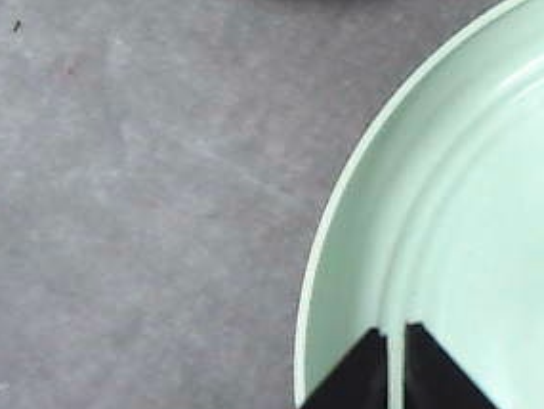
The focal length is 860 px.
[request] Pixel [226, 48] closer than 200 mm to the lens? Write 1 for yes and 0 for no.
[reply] 0
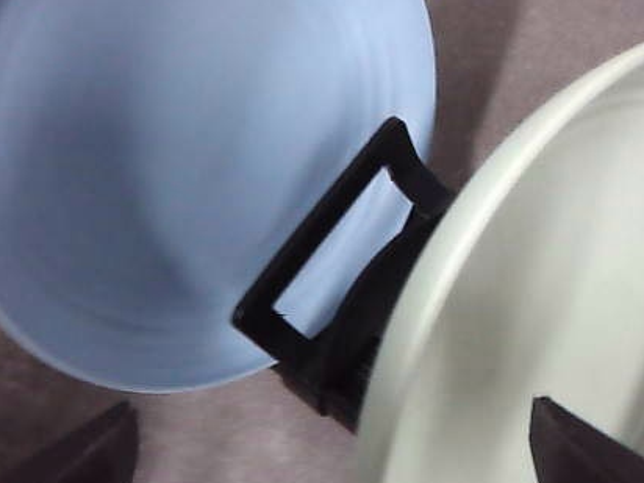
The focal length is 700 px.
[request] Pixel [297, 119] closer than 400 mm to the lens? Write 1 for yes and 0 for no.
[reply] 1
